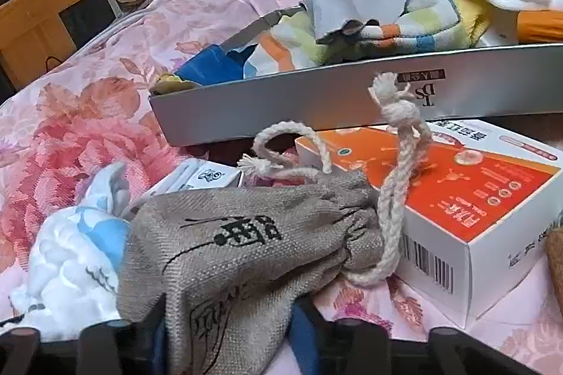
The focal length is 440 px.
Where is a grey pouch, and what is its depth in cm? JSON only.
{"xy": [229, 258], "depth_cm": 12.2}
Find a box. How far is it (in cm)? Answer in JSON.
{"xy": [487, 191], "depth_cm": 14.5}
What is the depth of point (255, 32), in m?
0.403
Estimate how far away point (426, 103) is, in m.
0.196
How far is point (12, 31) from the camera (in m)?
0.521
